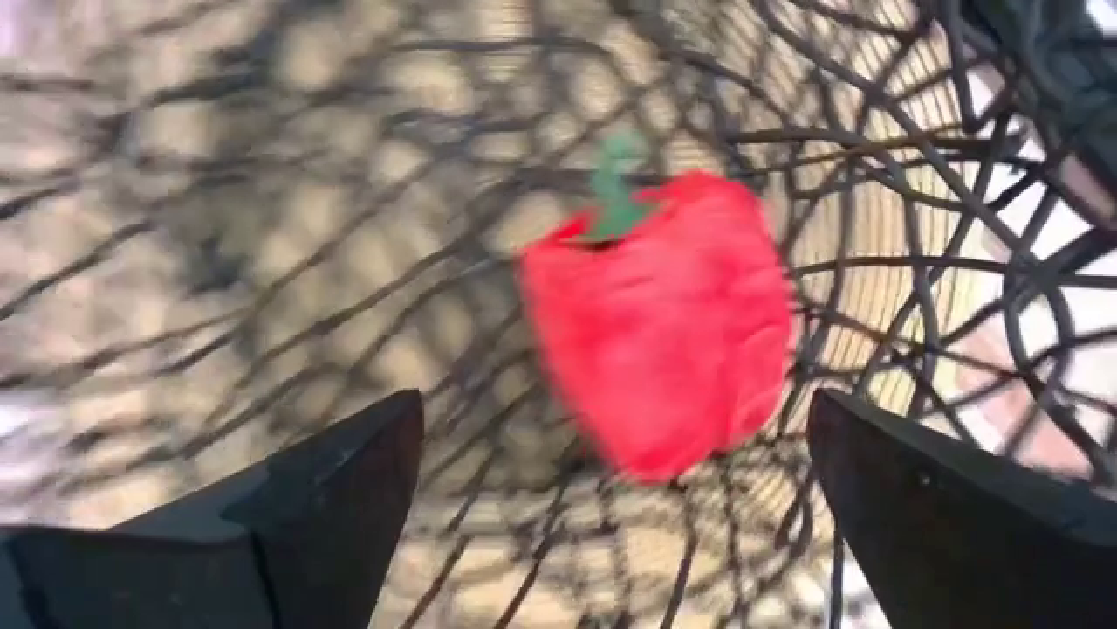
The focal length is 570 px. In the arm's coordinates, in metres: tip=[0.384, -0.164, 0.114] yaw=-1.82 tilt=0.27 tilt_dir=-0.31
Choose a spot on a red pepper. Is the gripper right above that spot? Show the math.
Red pepper: at (660, 325)
Going straight down, the gripper lands at: (596, 368)
Error right in the image ≈ 0.017 m
Error up in the image ≈ 0.013 m
Image right, in the arm's axes = (cos(yaw), sin(yaw)) = (cos(-1.82), sin(-1.82)) = (-0.247, -0.969)
Image up, in the arm's axes = (-sin(yaw), cos(yaw)) = (0.969, -0.247)
Move = error right · image right + error up · image up = 0.017 · (-0.247, -0.969) + 0.013 · (0.969, -0.247) = (0.008, -0.020) m
New position = tip + move = (0.384, -0.164) + (0.008, -0.020) = (0.392, -0.184) m
Distance to move = √(0.008² + (-0.020)²) = 0.022 m
Lined up (within 0.02 m)? 0.022 ≥ 0.02, so no
